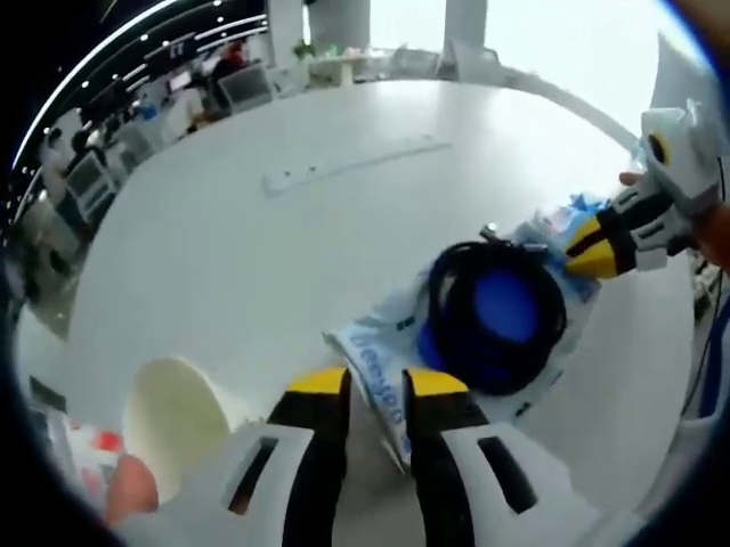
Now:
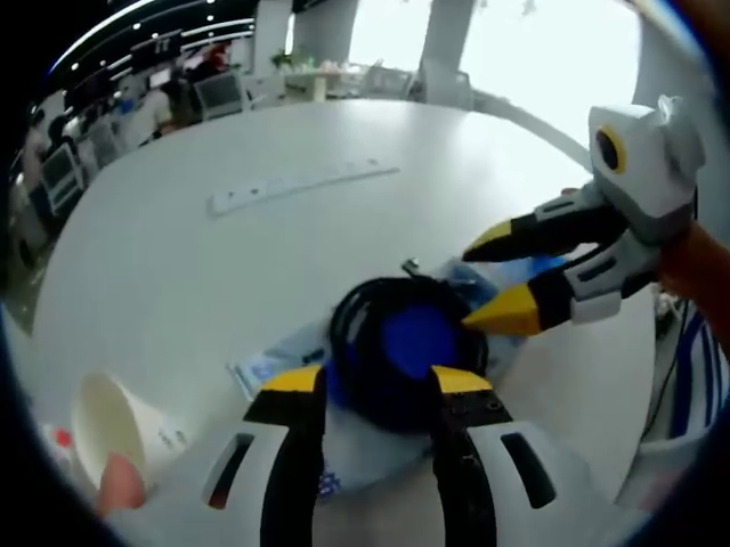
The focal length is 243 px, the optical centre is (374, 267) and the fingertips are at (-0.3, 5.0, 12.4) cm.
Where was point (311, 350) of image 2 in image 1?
[404, 316]
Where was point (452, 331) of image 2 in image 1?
[531, 296]
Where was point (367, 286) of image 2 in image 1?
[453, 251]
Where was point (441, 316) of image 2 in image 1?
[520, 282]
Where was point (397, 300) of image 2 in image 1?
[483, 265]
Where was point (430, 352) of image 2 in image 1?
[516, 317]
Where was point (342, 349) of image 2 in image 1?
[436, 314]
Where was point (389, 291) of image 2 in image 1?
[476, 256]
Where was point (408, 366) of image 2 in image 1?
[500, 329]
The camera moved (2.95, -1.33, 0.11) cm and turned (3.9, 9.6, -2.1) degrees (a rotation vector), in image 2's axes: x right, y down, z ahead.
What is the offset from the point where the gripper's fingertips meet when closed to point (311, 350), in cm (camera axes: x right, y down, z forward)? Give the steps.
Same point in image 1: (404, 316)
Lens distortion: too large to triangulate
Depth by eye ≈ 15.4 cm
Right of the camera ≈ -4.3 cm
Down from the camera ≈ 5.6 cm
Offset = (right, down, depth) − fingertips = (-4.3, 5.6, 15.4) − (-0.3, 5.0, 12.4) = (-4.0, 0.6, 3.0) cm
Between the fingers? no
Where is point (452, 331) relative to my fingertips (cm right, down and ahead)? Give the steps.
Same point in image 1: (531, 296)
Lens distortion: too large to triangulate
Depth by eye ≈ 17.6 cm
Right of the camera ≈ 6.0 cm
Down from the camera ≈ 4.9 cm
Offset = (right, down, depth) − fingertips = (6.0, 4.9, 17.6) − (-0.3, 5.0, 12.4) = (6.3, -0.1, 5.2) cm
Between the fingers? no
